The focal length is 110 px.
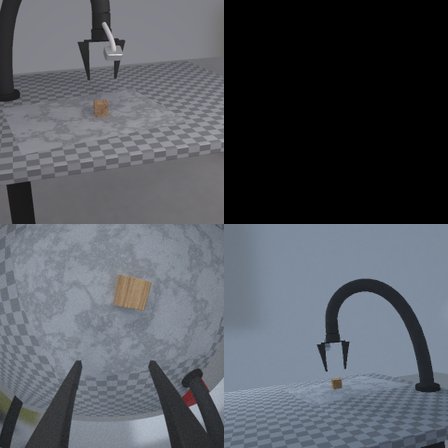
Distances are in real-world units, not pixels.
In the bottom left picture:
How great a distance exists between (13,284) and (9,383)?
1.550 ft

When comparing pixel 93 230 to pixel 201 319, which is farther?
pixel 201 319

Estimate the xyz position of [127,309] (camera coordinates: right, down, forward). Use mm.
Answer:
(26, -44, 180)

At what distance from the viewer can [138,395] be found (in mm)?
342

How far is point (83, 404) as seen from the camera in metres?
0.37

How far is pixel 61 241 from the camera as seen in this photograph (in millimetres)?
112

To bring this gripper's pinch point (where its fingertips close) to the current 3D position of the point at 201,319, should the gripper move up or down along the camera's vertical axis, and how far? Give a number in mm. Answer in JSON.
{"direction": "up", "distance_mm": 69}

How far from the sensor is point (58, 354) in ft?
0.74

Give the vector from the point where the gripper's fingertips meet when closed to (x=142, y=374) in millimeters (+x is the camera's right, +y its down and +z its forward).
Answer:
(76, 73, 154)

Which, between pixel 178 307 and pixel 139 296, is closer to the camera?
pixel 139 296

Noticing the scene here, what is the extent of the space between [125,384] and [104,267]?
0.952 feet

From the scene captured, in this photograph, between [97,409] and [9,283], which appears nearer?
[9,283]

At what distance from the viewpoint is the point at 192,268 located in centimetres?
13.6

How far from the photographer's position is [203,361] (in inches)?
10.84

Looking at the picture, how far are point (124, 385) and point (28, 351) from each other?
0.28m

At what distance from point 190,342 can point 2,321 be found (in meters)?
0.47

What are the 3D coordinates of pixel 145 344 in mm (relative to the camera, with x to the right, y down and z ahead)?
(70, 18, 221)

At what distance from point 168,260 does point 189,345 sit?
0.21 metres

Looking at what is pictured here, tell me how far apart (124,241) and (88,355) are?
0.22 meters

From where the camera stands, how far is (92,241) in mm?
118

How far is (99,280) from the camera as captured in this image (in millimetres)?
153

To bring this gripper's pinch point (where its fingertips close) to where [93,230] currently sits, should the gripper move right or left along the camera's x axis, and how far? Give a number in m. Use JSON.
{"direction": "left", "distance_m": 0.032}

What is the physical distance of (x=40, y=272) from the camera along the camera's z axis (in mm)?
135

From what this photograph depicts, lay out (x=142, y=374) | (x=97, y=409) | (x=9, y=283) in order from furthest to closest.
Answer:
(x=97, y=409), (x=142, y=374), (x=9, y=283)

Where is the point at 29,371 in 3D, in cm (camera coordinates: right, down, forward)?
(-25.7, 11.1, 26.2)

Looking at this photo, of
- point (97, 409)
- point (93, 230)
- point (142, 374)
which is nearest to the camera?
point (93, 230)

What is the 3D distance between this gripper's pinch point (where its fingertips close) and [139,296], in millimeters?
87
